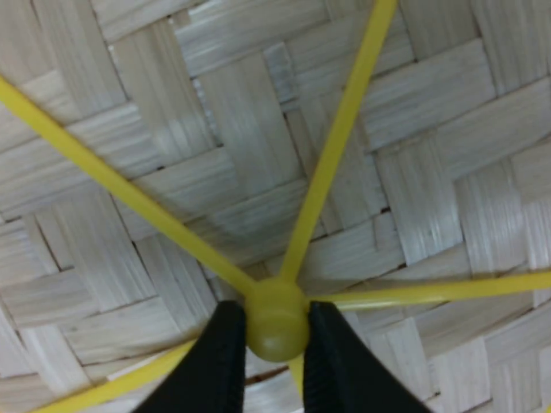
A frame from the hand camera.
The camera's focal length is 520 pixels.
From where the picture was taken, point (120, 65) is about 12.5 cm away.
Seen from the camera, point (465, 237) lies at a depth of 14.4 cm.
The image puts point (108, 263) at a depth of 13.6 cm.
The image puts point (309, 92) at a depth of 12.8 cm.
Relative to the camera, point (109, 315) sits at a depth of 14.0 cm.
